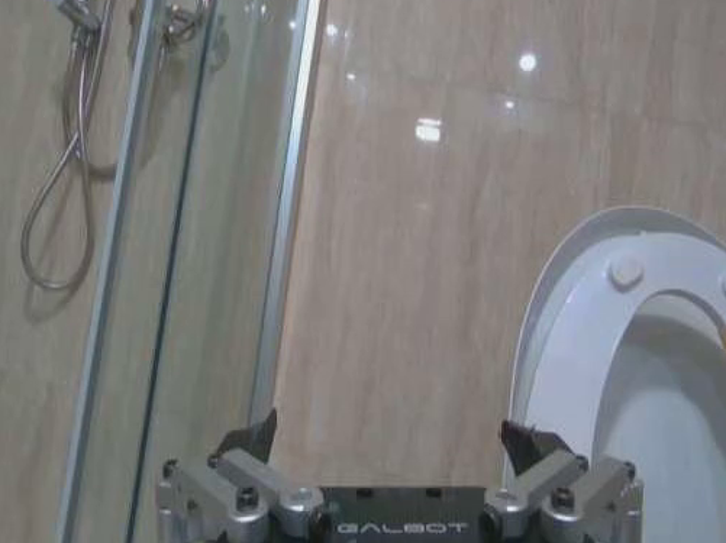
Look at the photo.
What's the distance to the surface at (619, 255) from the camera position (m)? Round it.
The depth of the surface at (619, 255) is 0.59 m.
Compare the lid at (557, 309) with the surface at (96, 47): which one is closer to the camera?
Of the lid at (557, 309) and the surface at (96, 47), the shallower in depth is the lid at (557, 309).
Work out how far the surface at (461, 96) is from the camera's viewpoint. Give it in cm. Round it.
The estimated depth of the surface at (461, 96) from the camera is 96 cm.
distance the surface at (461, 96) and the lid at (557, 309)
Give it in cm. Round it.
Taking depth into account, the surface at (461, 96) and the lid at (557, 309) are 48 cm apart.
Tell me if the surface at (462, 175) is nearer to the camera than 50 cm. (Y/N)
N
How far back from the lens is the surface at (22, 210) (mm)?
The distance between the lens and the surface at (22, 210) is 1018 mm.
